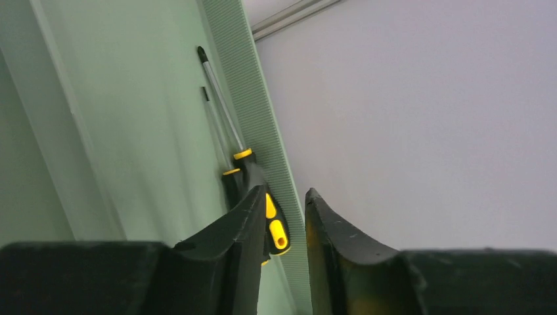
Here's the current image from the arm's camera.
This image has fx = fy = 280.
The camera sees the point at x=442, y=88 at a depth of 52.3 centimetres.
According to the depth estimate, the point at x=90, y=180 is 12.5 centimetres from the camera.
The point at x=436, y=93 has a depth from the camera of 52.9 centimetres.
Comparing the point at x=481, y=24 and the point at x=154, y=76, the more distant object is the point at x=481, y=24.
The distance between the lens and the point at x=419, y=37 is 52.9 centimetres.
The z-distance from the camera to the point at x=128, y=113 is 18.3 centimetres.
